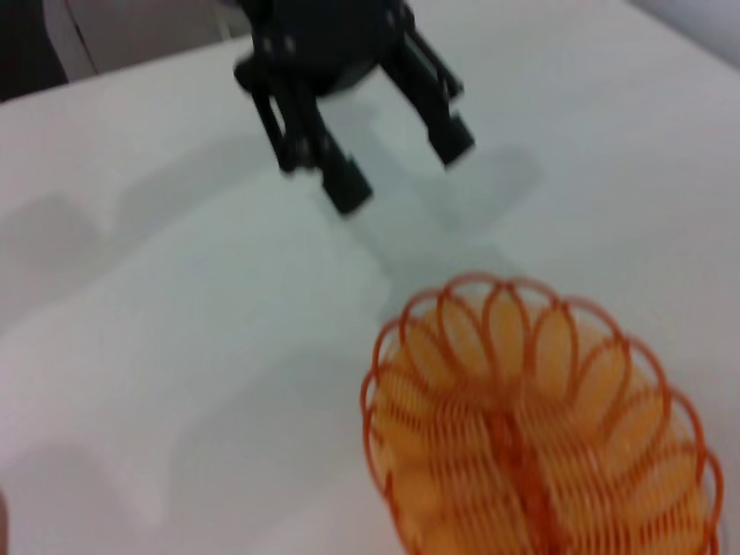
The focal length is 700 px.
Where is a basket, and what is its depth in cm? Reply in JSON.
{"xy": [539, 428], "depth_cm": 34.3}
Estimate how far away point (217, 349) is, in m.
0.429
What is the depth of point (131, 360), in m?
0.429
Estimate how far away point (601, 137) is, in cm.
55.6
